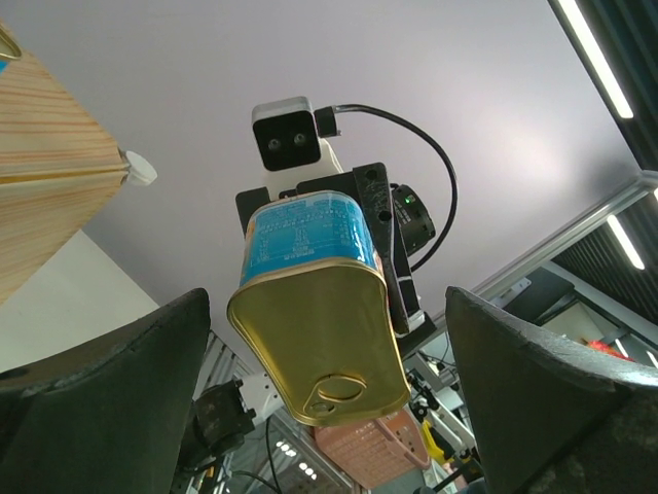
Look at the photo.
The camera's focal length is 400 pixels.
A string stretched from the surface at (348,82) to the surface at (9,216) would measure 60.9 cm.
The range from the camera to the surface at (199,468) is 60.7 cm.
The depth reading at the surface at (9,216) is 27.1 cm.
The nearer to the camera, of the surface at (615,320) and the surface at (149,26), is the surface at (149,26).
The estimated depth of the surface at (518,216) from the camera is 82.9 cm.
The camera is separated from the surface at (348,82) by 74.7 cm.
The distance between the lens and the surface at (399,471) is 99.3 cm.
